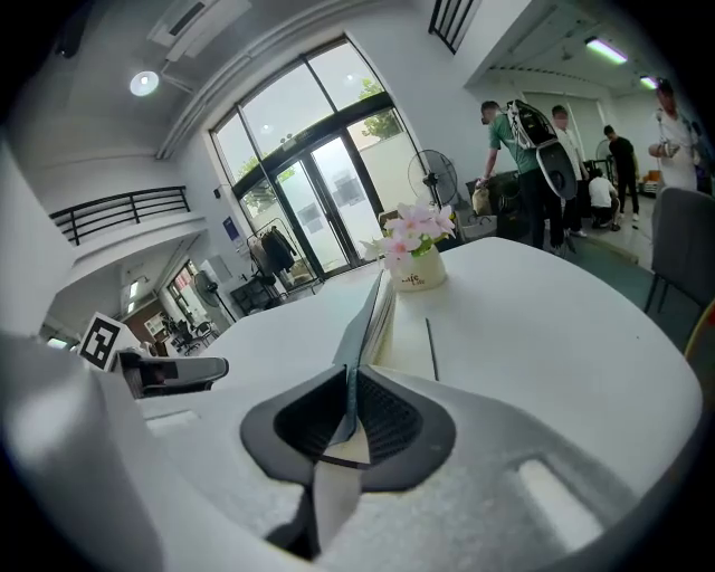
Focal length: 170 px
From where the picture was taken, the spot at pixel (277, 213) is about 121.6 in away.
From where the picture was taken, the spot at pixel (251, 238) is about 122.5 in away.
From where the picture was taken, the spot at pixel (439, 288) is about 12.9 in away.
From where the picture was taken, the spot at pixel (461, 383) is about 6.0 in away.
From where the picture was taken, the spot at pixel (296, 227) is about 123.1 in away.
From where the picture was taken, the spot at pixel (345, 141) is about 93.3 in away.
